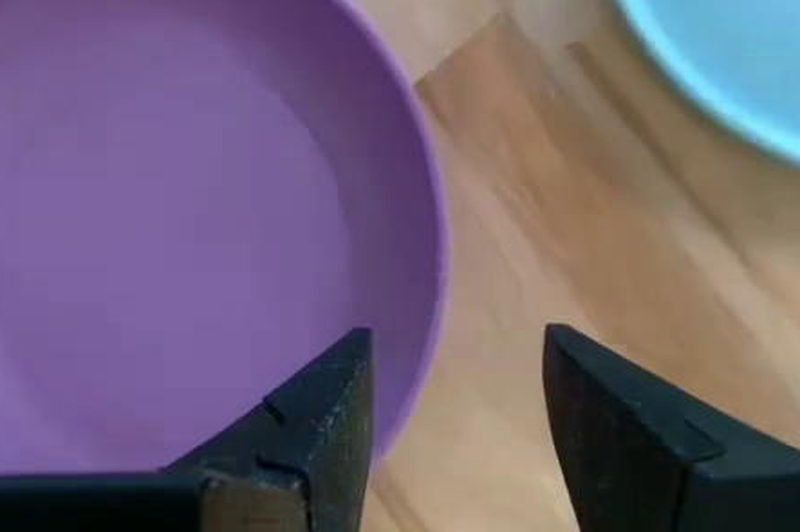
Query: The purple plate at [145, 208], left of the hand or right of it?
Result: Left
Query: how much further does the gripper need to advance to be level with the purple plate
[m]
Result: 0.097 m
